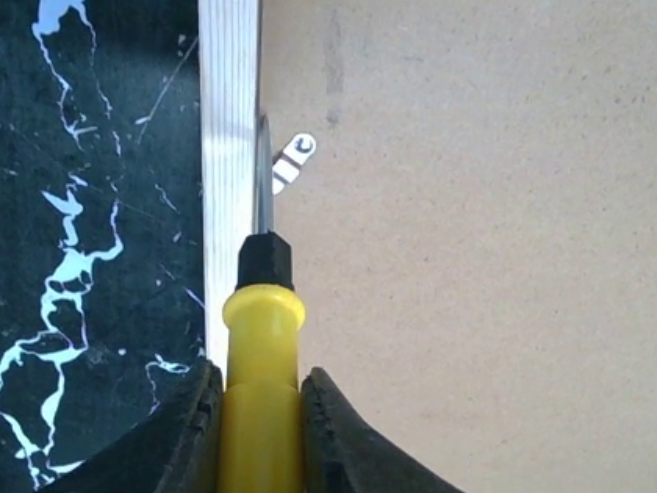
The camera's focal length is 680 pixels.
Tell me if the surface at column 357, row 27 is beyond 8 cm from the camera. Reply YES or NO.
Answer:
YES
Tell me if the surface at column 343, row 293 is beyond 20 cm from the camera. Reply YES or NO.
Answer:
YES
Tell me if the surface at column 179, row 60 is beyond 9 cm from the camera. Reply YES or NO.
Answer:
YES
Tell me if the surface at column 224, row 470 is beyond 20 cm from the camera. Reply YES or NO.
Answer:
NO
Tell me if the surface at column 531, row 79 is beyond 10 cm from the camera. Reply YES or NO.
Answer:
YES
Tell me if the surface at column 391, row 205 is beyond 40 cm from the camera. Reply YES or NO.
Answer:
NO
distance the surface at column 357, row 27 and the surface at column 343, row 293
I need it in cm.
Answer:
9.3
